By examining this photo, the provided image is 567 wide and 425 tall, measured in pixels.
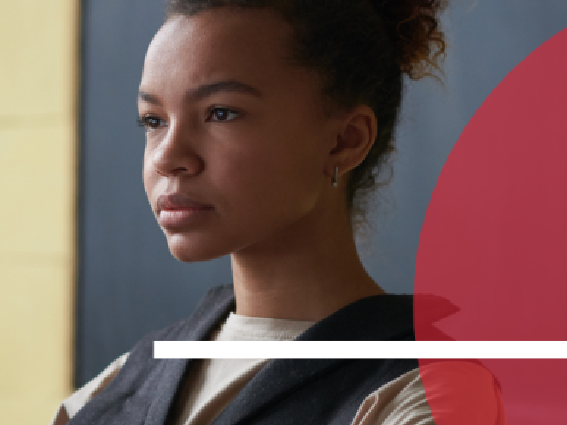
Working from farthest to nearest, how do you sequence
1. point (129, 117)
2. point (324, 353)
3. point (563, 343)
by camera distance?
point (129, 117)
point (563, 343)
point (324, 353)

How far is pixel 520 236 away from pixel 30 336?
3.26 feet

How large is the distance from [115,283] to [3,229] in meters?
0.28

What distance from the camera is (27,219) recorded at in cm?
212

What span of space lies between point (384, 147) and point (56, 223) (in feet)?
3.90

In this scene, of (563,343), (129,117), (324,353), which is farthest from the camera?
(129,117)

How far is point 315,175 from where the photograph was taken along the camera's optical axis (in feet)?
3.01

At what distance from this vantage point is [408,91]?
167 cm

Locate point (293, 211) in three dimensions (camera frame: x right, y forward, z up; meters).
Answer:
(0.01, 0.90, 0.00)

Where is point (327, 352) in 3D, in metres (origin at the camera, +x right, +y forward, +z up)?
(0.03, 0.89, -0.10)

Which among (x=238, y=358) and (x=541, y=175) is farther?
(x=541, y=175)

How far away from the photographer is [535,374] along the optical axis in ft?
4.95

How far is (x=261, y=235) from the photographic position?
0.90m

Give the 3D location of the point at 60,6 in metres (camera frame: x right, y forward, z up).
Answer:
(-0.40, 2.09, 0.37)

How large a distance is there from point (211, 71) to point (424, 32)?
23 cm

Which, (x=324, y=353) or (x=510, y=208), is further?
(x=510, y=208)

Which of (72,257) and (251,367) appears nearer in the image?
(251,367)

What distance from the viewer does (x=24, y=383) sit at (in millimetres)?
2121

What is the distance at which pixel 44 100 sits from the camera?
2106mm

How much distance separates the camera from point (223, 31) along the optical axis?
0.90 m

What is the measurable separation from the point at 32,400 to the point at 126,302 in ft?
0.93

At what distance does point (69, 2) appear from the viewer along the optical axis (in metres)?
2.08

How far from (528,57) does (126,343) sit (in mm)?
844
